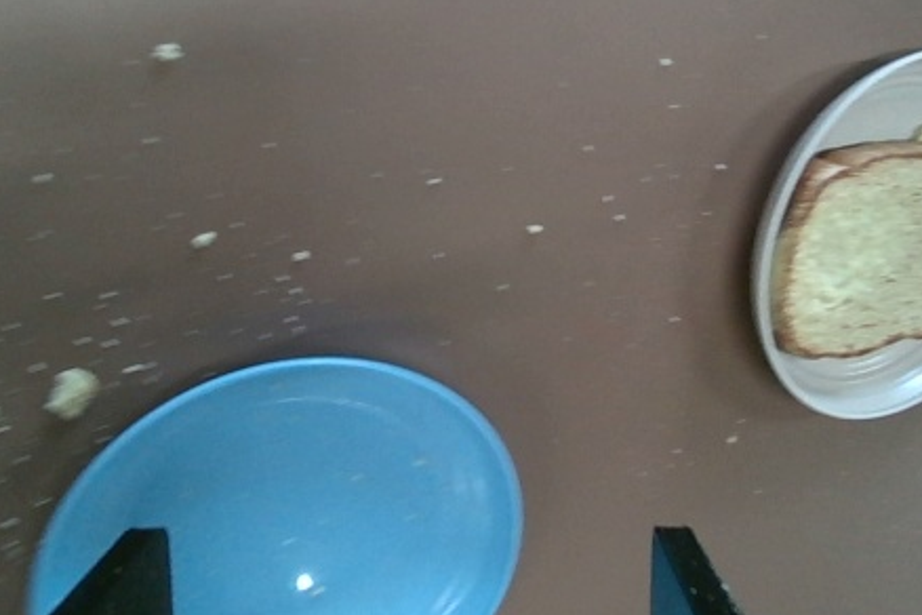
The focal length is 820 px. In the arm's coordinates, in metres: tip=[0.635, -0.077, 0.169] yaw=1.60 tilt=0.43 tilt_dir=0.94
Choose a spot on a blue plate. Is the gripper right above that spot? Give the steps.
Blue plate: at (335, 500)
Where the gripper would land: (285, 256)
Offset right in the picture ≈ 0.010 m
Offset up in the picture ≈ -0.112 m
Picture right, in the arm's axes = (cos(yaw), sin(yaw)) = (cos(1.60), sin(1.60)) = (-0.029, 1.000)
Picture up, in the arm's axes = (-sin(yaw), cos(yaw)) = (-1.000, -0.029)
Move = offset right * picture right + offset up * picture up = 0.010 * (-0.029, 1.000) + (-0.112) * (-1.000, -0.029) = (0.112, 0.013) m
Target = tip + move = (0.635, -0.077) + (0.112, 0.013) = (0.747, -0.064) m
Length of the move = sqrt(0.112^2 + 0.013^2) = 0.113 m
Lined up (within 0.02 m)? 0.113 >= 0.02, so no
